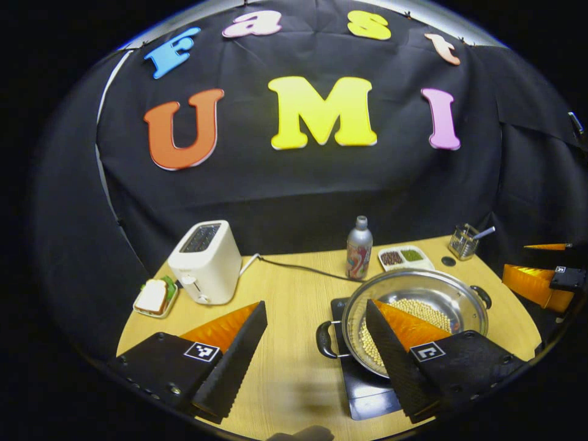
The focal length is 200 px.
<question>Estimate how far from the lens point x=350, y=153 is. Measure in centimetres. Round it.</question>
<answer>45 cm.</answer>
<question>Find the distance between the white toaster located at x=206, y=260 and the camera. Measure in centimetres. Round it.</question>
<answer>31 cm.</answer>
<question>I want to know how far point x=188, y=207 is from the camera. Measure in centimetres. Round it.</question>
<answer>52 cm.</answer>
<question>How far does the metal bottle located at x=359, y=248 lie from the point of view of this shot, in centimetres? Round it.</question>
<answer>35 cm.</answer>
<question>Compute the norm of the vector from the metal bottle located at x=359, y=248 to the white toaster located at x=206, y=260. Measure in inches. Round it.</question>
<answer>11 in.</answer>
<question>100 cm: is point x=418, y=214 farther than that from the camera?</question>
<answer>No.</answer>
